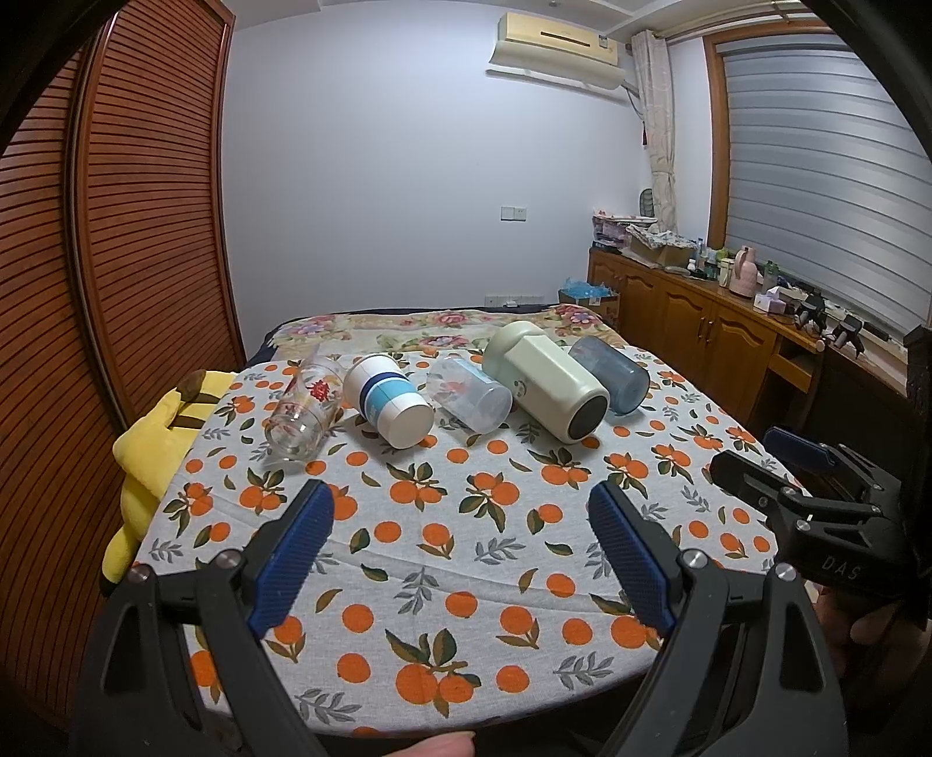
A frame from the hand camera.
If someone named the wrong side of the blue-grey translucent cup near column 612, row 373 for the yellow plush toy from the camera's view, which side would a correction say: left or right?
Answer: Left.
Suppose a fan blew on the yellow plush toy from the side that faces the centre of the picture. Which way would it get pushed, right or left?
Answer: Left.
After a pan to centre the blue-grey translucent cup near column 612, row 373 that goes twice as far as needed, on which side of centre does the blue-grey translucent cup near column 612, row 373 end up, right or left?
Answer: Left.
